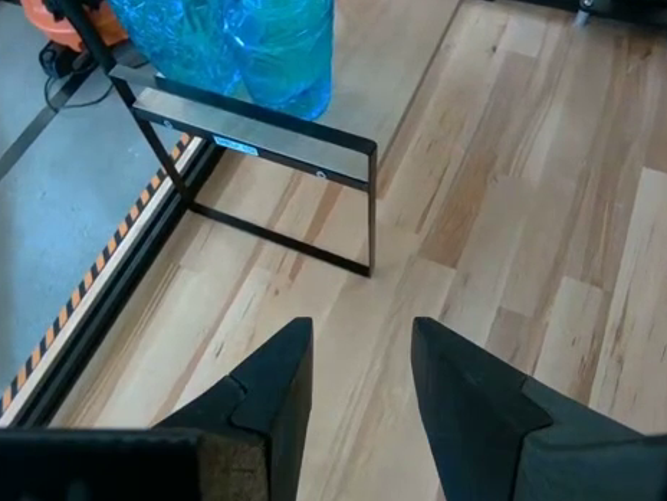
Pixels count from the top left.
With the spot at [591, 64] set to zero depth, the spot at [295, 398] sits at -17.7 inches.
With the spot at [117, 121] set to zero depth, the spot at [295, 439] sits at -64.5 inches.
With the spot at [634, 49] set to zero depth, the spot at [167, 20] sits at -10.1 inches.
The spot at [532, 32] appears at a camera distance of 21.9 inches.
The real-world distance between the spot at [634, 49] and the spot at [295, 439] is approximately 24.6 inches.
